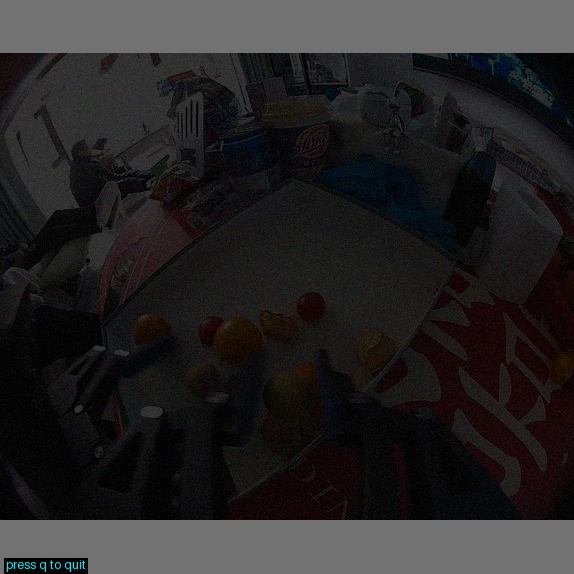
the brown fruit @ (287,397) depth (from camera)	10.2 centimeters
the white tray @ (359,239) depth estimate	21.4 centimeters
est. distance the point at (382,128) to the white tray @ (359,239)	13.2 centimeters
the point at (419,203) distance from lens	19.3 centimeters
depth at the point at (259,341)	15.4 centimeters
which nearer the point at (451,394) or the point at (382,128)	the point at (451,394)
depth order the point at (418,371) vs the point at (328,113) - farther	the point at (328,113)
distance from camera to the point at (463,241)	18.0 centimeters
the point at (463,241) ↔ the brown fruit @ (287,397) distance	23.5 centimeters
